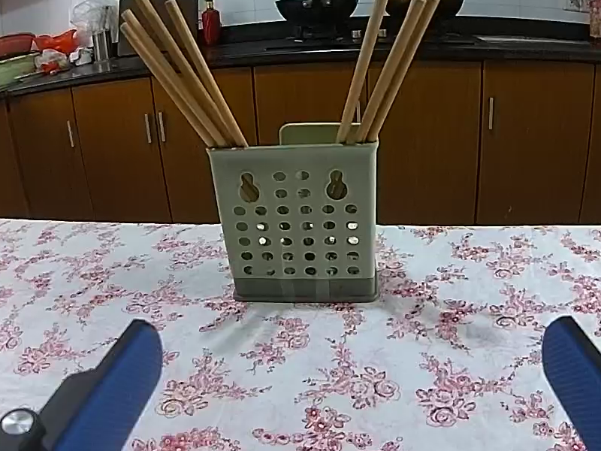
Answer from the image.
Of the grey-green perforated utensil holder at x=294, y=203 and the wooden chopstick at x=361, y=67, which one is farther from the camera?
the grey-green perforated utensil holder
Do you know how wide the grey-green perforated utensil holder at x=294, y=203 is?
0.129 m
